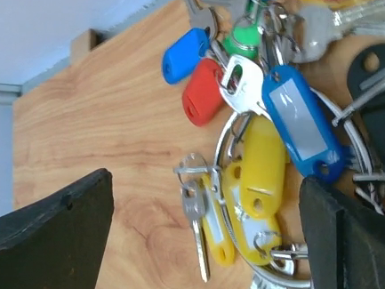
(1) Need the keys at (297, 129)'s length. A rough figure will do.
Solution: 2 in
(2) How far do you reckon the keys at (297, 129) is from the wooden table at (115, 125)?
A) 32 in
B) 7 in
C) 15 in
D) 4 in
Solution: B
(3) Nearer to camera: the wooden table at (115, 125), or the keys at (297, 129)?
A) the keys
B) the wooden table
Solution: A
